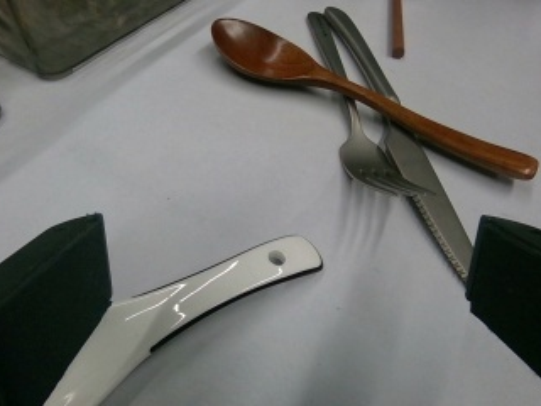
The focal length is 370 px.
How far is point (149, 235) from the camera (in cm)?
14.5
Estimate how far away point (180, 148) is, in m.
0.175
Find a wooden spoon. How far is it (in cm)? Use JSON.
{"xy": [261, 54], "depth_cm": 20.6}
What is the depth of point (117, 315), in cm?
12.4
